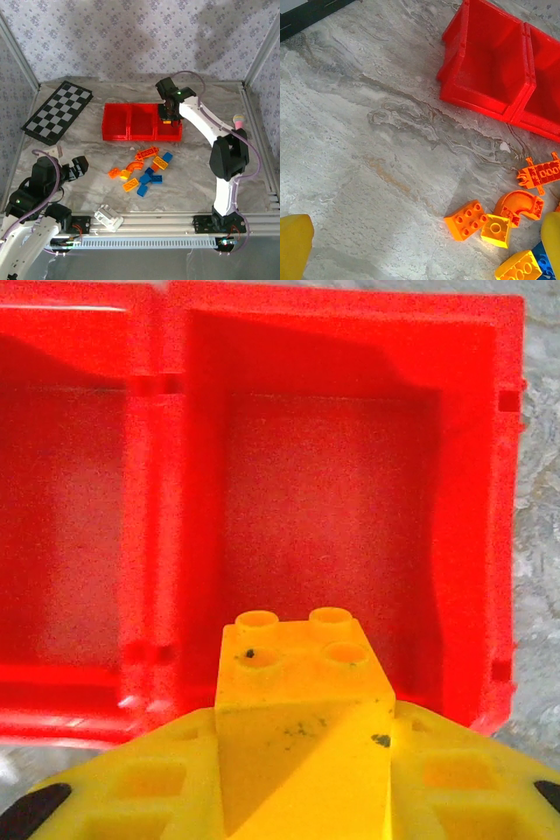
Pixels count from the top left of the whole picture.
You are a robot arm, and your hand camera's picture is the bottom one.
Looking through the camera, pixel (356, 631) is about 95 mm away.
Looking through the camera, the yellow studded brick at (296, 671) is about 83 mm away.
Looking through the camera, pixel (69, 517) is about 231 mm away.
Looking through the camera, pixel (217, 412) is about 202 mm away.
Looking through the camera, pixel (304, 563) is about 226 mm away.
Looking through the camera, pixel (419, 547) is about 215 mm away.
